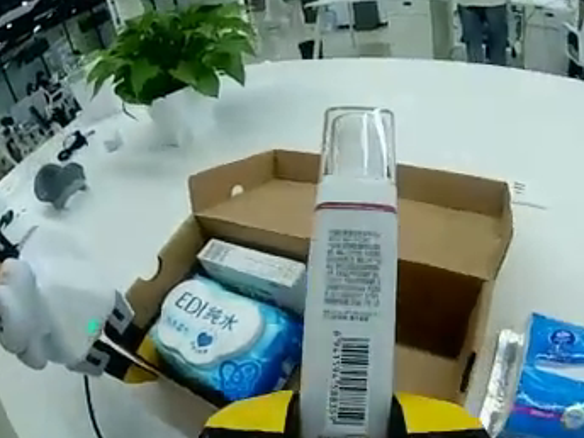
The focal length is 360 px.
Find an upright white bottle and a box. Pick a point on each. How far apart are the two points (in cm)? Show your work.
Upright white bottle: pixel (348, 294), depth ≈ 10.3 cm
Box: pixel (443, 236), depth ≈ 30.4 cm
Gap in the image plane ≈ 9.3 cm
Depth gap = 30.4 − 10.3 = 20.1 cm
Straight-line distance = √(gap in the image plane² + depth gap²) = √(9.3² + 20.1²) = 22.1 cm
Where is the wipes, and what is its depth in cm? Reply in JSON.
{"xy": [221, 331], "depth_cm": 27.2}
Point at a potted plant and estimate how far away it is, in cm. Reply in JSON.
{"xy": [179, 48], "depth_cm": 58.1}
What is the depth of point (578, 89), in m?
0.679
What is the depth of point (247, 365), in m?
0.257
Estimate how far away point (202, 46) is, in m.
0.594
